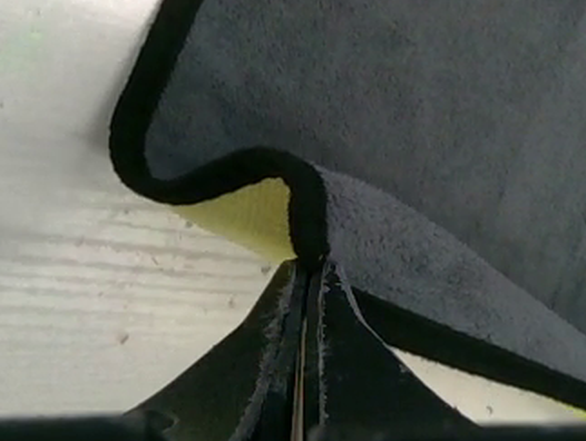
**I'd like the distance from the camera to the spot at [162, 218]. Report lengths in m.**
About 0.221 meters.

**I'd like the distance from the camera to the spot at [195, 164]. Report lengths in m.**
About 0.221 meters.

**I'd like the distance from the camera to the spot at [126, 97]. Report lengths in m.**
About 0.205 meters.

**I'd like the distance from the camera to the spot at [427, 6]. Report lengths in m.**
About 0.247 meters.

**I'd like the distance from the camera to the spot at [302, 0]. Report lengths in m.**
About 0.224 meters.

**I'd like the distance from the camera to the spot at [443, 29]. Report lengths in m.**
About 0.254 meters.

